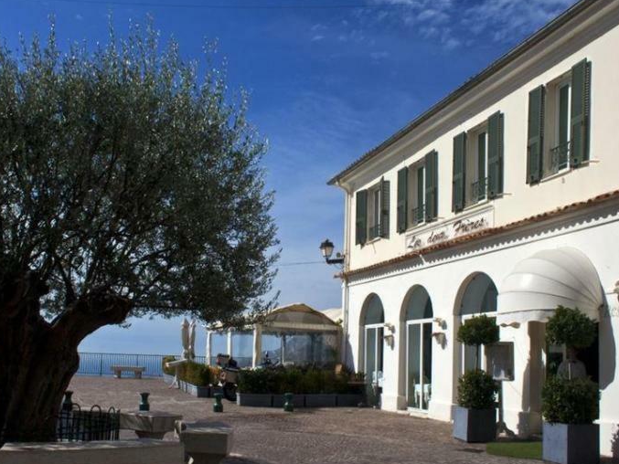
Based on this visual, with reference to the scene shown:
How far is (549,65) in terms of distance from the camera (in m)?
15.1

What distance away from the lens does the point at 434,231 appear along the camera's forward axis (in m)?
19.7

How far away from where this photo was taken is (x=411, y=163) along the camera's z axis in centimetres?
2143

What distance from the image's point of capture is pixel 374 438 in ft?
49.8

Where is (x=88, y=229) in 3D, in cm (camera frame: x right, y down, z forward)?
(-237, -2, 844)

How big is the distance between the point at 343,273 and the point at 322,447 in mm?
12260

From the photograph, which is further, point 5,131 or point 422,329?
point 422,329

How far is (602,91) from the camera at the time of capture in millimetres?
13476

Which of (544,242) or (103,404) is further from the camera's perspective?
(103,404)

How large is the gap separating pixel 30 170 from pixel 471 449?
9.14 meters

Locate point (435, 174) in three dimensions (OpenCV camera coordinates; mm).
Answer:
(3159, -1431, 19764)

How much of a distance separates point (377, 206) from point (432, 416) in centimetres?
747

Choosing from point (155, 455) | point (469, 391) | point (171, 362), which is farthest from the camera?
point (171, 362)

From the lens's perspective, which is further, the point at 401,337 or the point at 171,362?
the point at 171,362

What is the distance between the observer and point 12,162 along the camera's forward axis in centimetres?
806

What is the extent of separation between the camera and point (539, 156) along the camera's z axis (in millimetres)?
15030

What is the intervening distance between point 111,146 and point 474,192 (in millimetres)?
11162

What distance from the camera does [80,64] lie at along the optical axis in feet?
29.2

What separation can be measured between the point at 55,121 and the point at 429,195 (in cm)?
1294

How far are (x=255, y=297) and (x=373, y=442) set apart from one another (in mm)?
5361

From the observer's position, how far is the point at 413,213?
21.4m

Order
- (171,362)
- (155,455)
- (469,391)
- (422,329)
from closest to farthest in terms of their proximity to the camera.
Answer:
(155,455), (469,391), (422,329), (171,362)

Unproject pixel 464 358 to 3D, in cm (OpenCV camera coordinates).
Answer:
(356, 290, 1807)
